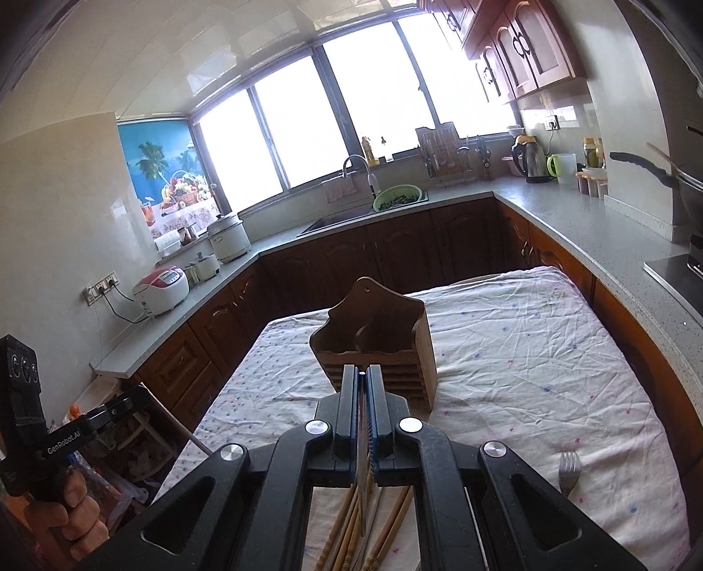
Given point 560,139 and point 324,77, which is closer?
point 560,139

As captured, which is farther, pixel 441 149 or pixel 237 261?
pixel 237 261

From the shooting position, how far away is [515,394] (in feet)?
1.016

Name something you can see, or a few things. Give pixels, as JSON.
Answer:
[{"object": "thin metal utensil handle", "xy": [363, 482]}]

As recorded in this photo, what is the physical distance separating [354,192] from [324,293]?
772 mm

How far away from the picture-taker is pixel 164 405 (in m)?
0.867

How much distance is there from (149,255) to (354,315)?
1.718 meters

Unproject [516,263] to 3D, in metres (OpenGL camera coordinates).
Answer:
(0.748, 0.110, -1.092)

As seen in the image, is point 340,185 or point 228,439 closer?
point 228,439

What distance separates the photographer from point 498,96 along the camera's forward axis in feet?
3.863

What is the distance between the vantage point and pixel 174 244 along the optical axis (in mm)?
1669

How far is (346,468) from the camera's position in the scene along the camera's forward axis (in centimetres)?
6.1

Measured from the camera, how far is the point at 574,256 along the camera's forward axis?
518 millimetres

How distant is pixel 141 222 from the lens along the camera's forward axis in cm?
140.3

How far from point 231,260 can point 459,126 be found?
192.3 cm

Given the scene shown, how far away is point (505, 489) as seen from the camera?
4.0 centimetres

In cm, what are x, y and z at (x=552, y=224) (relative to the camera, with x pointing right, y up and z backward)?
(57.2, 18.3, -62.2)

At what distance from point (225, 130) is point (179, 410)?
233.6cm
